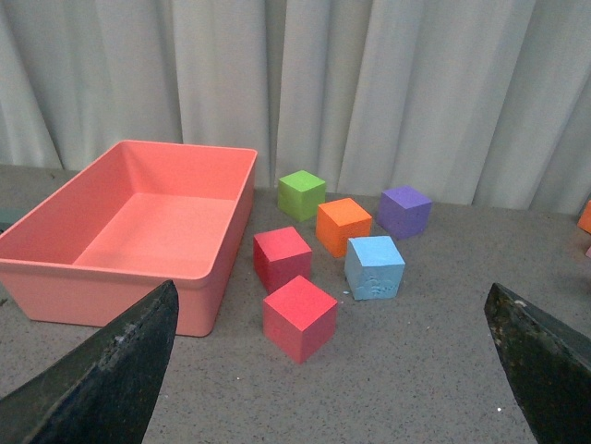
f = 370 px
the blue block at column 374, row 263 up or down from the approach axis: down
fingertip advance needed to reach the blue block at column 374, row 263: 29.9 cm
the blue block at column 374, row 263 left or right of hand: right
